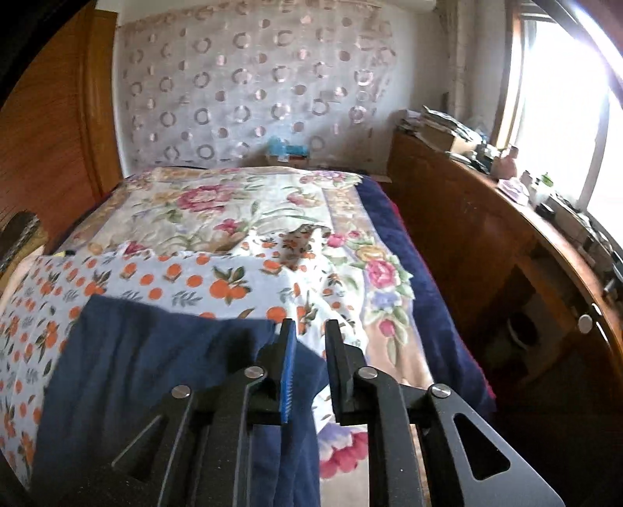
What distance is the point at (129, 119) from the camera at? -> 1.4 meters
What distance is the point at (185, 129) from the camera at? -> 1.6 meters
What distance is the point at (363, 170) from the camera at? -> 2.1 meters
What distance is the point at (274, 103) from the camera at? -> 1.6 meters
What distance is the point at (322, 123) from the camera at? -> 1.8 meters
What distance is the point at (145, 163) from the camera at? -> 1.7 meters
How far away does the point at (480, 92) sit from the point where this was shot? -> 1.1 meters
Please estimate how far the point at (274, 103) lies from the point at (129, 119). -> 1.3 meters
